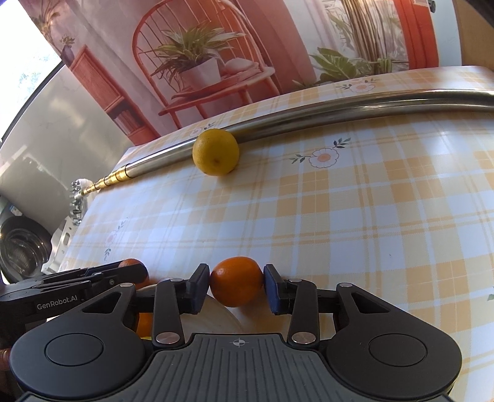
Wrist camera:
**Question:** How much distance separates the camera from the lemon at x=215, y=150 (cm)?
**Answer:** 24.2 cm

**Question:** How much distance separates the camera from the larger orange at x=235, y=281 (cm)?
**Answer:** 13.0 cm

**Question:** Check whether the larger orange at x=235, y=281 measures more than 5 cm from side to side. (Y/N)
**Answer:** N

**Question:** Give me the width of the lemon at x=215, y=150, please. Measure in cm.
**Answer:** 5.4 cm

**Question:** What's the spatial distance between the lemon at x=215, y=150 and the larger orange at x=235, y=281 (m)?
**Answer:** 0.158 m

